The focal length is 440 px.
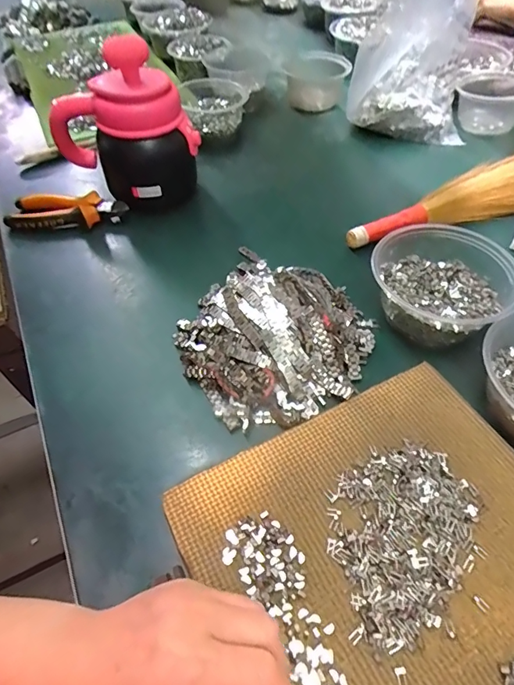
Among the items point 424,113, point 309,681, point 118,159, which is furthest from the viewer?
point 424,113

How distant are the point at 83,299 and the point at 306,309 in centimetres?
23.5

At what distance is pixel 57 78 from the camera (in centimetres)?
78.1

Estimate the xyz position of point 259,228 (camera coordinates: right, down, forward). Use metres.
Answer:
(0.003, -0.144, 0.552)

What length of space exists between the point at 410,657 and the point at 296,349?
0.739 ft

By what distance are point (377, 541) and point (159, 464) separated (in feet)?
0.583

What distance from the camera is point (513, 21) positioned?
90.0cm

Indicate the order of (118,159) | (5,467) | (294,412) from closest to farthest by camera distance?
(294,412), (118,159), (5,467)

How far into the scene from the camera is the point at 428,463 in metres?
0.341

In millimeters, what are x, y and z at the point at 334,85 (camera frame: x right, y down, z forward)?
(125, -413, 706)

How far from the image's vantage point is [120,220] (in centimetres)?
55.3

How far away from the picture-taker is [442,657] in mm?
268

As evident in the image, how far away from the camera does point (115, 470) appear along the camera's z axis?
1.170 feet

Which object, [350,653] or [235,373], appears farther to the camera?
[235,373]

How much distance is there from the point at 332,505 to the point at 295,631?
85 mm

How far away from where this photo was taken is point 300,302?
1.348ft

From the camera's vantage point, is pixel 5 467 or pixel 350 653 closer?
pixel 350 653

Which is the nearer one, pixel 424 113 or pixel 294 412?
pixel 294 412

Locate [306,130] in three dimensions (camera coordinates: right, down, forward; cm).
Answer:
(7.9, -34.2, 70.7)

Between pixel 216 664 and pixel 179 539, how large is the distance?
10.8 centimetres

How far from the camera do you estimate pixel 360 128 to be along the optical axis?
690mm

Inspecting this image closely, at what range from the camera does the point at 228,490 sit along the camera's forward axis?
33.4 cm

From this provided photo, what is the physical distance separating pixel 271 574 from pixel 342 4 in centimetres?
103.8
